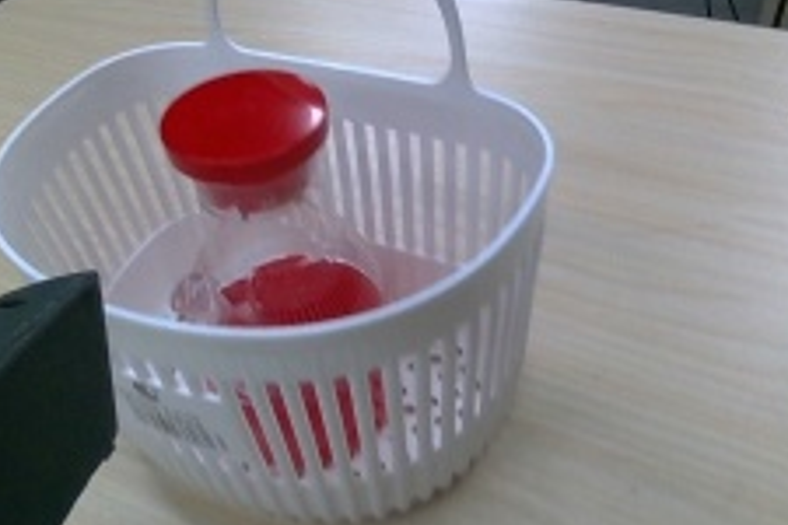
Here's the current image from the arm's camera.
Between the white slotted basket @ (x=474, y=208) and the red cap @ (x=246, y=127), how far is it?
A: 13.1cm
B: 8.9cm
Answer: B
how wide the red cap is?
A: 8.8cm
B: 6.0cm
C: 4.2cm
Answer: C
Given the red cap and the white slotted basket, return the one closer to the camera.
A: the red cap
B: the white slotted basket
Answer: A
